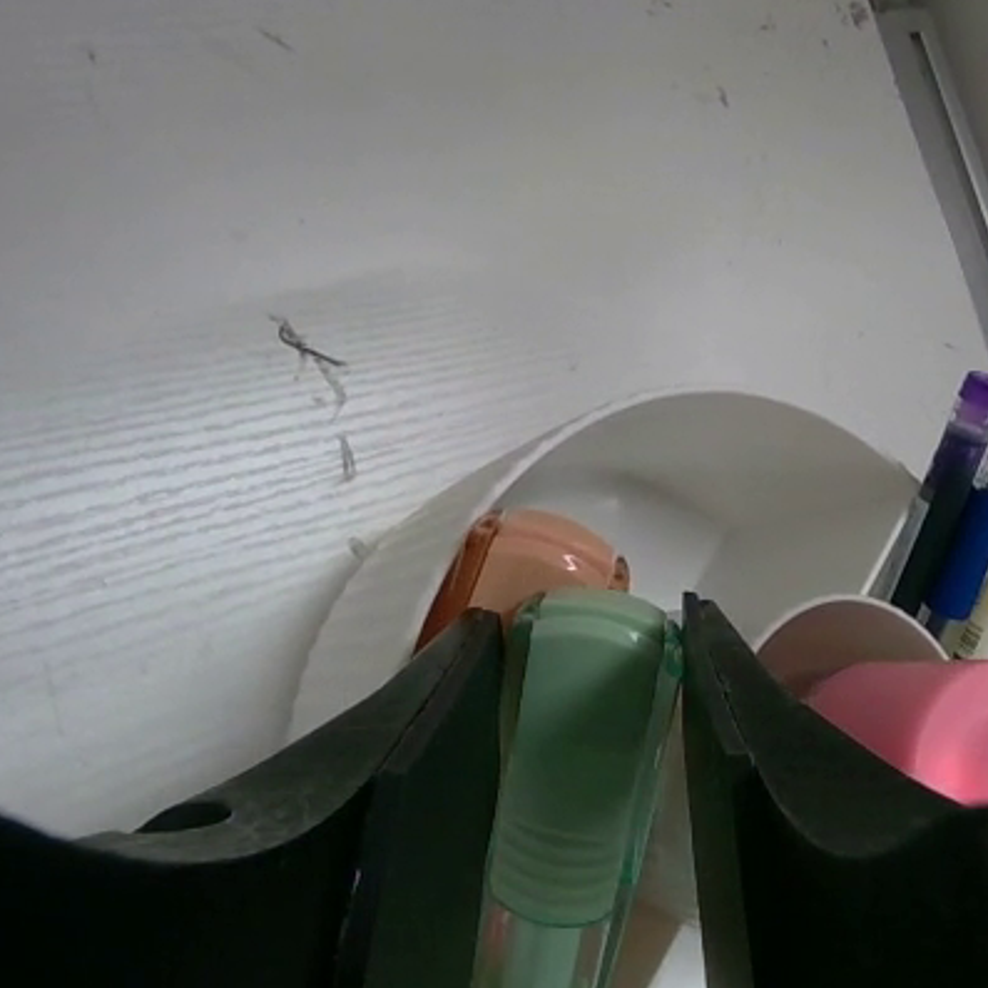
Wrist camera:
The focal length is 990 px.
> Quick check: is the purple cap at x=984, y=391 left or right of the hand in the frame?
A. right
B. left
A
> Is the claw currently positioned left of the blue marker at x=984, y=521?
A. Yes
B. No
A
